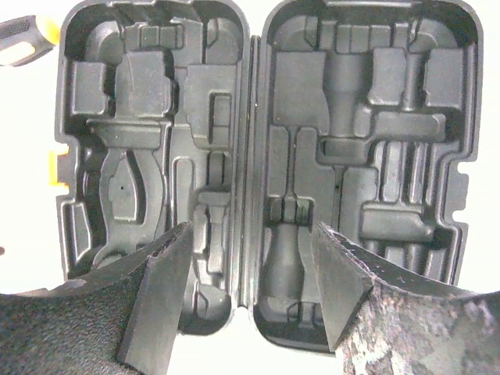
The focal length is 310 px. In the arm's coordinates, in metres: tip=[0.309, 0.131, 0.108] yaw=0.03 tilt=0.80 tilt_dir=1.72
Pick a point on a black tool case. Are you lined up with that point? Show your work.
Black tool case: pixel (337, 119)
Where the gripper would land if lowered straight down: (265, 208)
Error right in the image ≈ 0.052 m
Error up in the image ≈ 0.066 m
Image right, in the arm's axes = (cos(yaw), sin(yaw)) = (cos(0.03), sin(0.03)) = (1.000, 0.030)
Image up, in the arm's axes = (-sin(yaw), cos(yaw)) = (-0.030, 1.000)
Move = error right × image right + error up × image up = 0.052 × (1.000, 0.030) + 0.066 × (-0.030, 1.000) = (0.050, 0.068) m
Target = tip + move = (0.309, 0.131) + (0.050, 0.068) = (0.359, 0.199) m
Distance to move = √(0.050² + 0.068²) = 0.084 m
Lined up (within 0.02 m)? 0.084 ≥ 0.02, so no
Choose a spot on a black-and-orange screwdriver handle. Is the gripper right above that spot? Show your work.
Black-and-orange screwdriver handle: pixel (28, 37)
Where the gripper would land if lowered straight down: (265, 208)
Error right in the image ≈ -0.182 m
Error up in the image ≈ 0.131 m
Image right, in the arm's axes = (cos(yaw), sin(yaw)) = (cos(0.03), sin(0.03)) = (1.000, 0.030)
Image up, in the arm's axes = (-sin(yaw), cos(yaw)) = (-0.030, 1.000)
Move = error right × image right + error up × image up = -0.182 × (1.000, 0.030) + 0.131 × (-0.030, 1.000) = (-0.186, 0.126) m
Target = tip + move = (0.309, 0.131) + (-0.186, 0.126) = (0.123, 0.257) m
Distance to move = √((-0.186)² + 0.126²) = 0.225 m
Lined up (within 0.02 m)? 0.225 ≥ 0.02, so no
